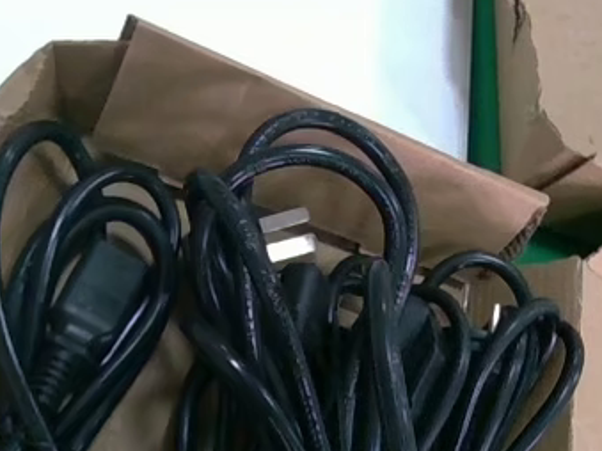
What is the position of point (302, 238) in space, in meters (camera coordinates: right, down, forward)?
(0.001, 0.005, 0.254)

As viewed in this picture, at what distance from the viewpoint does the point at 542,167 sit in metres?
0.302

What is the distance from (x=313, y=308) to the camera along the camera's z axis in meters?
0.217

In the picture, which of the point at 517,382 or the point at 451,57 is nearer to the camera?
the point at 517,382

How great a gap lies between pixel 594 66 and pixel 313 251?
9.78 inches

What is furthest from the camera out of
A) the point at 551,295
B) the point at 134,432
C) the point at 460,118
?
the point at 460,118

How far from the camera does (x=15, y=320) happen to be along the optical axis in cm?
20.1

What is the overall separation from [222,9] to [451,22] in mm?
130

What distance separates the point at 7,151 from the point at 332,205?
4.84 inches

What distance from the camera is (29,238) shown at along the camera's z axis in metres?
0.219

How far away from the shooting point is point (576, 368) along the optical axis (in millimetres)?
253

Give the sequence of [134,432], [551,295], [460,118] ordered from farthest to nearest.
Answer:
1. [460,118]
2. [551,295]
3. [134,432]

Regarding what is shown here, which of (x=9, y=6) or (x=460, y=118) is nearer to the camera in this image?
(x=9, y=6)

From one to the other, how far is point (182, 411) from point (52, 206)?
82 mm

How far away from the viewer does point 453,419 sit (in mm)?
235

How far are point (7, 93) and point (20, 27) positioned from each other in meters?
0.081

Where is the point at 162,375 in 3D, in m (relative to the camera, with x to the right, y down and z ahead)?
(-0.048, 0.053, 0.239)

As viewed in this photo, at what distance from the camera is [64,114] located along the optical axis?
23.6 centimetres

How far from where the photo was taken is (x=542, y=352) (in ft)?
0.842

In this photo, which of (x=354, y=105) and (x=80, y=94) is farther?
(x=354, y=105)

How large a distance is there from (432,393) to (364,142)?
87 mm

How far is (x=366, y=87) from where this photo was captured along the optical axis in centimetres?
33.5

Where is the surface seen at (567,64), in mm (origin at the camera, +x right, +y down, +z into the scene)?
(149, -89, 400)
